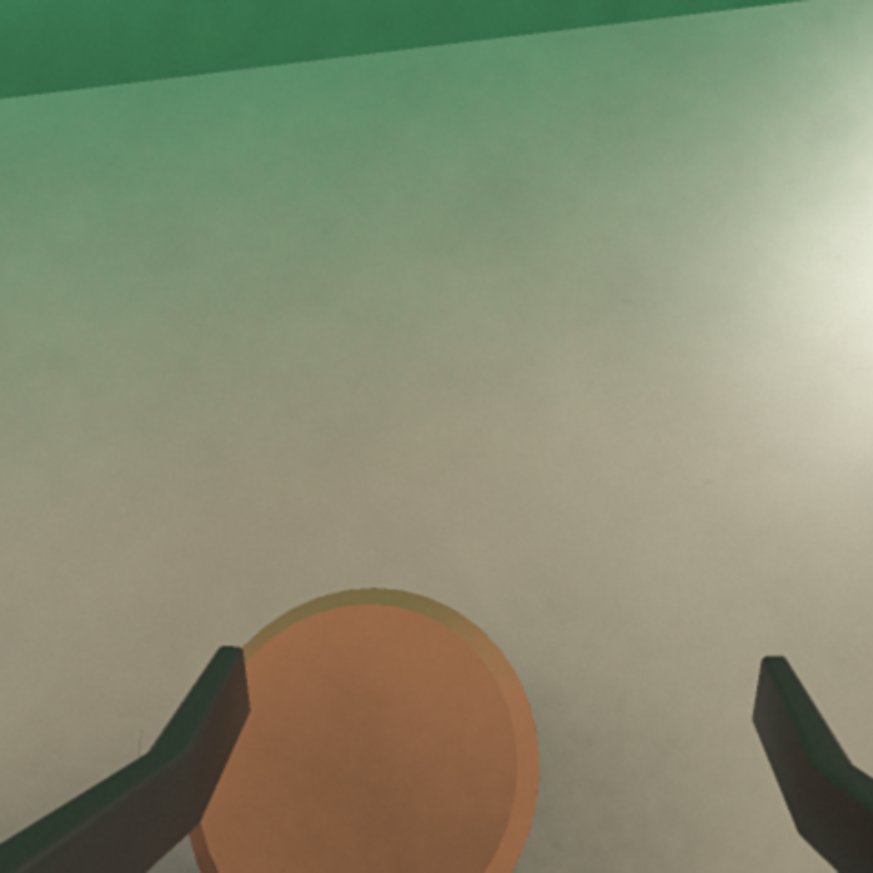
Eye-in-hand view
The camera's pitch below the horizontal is 68°.
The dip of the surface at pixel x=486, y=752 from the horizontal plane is 0°.
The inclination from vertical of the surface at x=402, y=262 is 90°.
